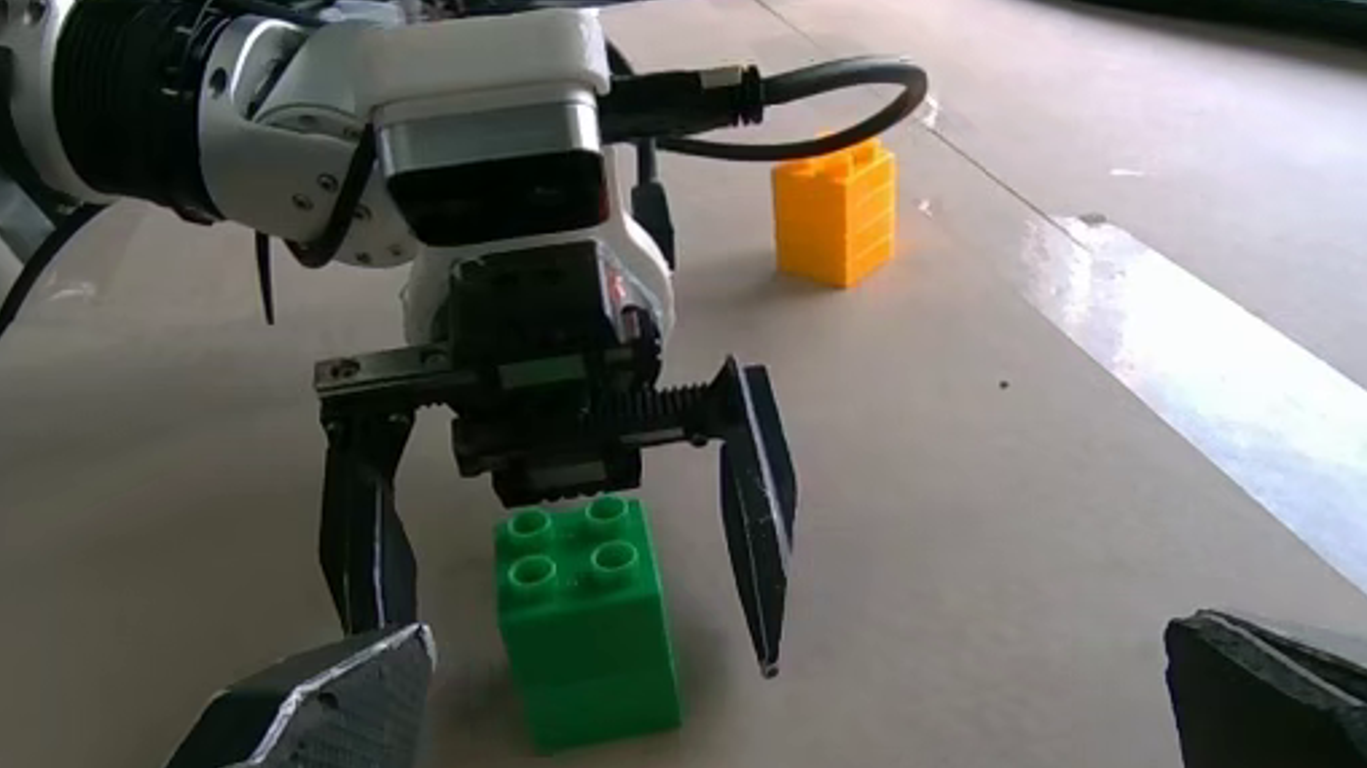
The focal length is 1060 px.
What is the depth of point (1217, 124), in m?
0.43
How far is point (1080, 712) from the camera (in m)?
0.21
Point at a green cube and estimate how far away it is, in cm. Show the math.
Position in the image: (581, 608)
Edge pixels: (565, 511), (602, 739)
Apparent size = √((602 − 565)² + (739 − 511)²) = 231 px
Actual size ≈ 4.7 cm
Depth = focal length × actual size / apparent size = 1060 × 4.7 / 231 = 21.6 cm
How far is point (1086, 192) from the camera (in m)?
0.40
